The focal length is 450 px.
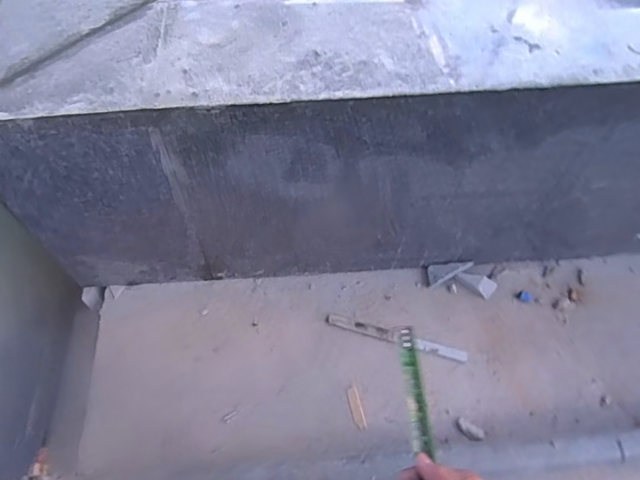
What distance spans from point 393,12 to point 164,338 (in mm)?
599

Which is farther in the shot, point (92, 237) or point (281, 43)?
point (92, 237)

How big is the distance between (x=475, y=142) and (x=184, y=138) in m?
0.348

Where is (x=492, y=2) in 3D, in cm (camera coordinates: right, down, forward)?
(20.7, -28.8, 57.3)

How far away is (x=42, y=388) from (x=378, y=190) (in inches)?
35.44

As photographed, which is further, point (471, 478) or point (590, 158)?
point (590, 158)

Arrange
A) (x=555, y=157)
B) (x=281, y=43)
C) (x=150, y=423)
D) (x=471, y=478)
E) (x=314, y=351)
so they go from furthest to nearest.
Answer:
(x=314, y=351) > (x=150, y=423) > (x=555, y=157) > (x=281, y=43) > (x=471, y=478)

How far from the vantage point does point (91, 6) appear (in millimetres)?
559

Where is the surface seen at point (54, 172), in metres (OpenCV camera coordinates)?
(-0.325, -0.082, 0.534)

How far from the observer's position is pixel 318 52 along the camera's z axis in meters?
0.525

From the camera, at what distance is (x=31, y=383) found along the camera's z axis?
37.53 inches

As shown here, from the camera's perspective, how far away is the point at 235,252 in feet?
2.435

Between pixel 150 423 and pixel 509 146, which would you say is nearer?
pixel 509 146

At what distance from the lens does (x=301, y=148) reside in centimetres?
55.0

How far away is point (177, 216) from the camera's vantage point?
64.1cm

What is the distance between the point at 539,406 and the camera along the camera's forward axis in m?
0.724

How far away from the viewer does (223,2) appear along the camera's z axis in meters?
0.575

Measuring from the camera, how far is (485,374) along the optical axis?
0.745m

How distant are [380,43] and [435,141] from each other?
130 millimetres

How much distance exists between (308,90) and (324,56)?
59mm

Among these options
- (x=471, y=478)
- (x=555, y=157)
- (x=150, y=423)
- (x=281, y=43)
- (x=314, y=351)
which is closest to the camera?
(x=471, y=478)

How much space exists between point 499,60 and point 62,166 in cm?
52.0

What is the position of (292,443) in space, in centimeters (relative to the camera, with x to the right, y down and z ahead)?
(-4.4, 31.5, 68.5)
